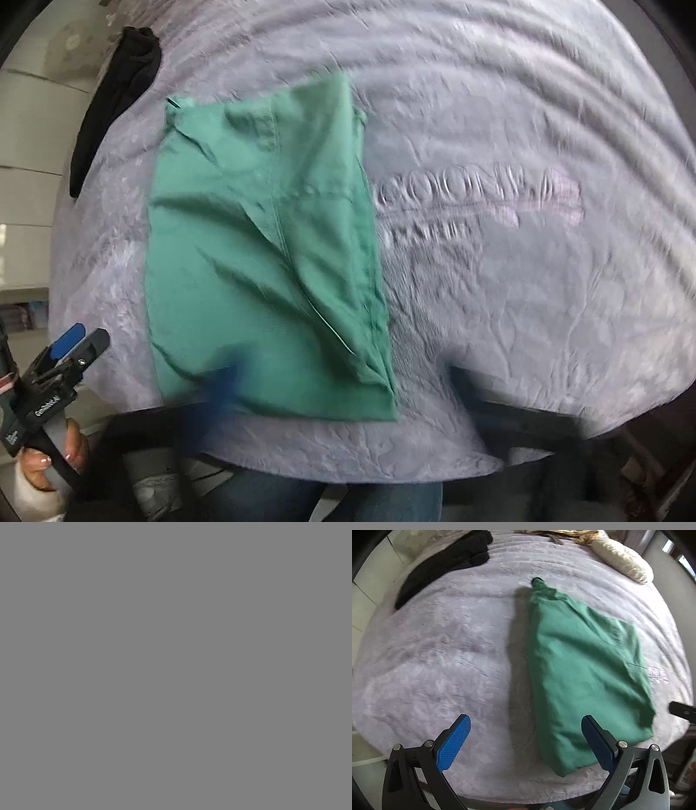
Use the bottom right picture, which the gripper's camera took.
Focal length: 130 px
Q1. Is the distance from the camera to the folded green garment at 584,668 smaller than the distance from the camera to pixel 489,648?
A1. Yes.

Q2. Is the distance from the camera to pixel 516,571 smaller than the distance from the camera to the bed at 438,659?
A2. No.

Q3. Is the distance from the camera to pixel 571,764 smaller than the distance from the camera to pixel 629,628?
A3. Yes.

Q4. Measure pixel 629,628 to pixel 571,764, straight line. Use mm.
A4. About 314 mm.

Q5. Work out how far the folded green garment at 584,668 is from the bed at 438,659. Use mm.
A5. About 277 mm.

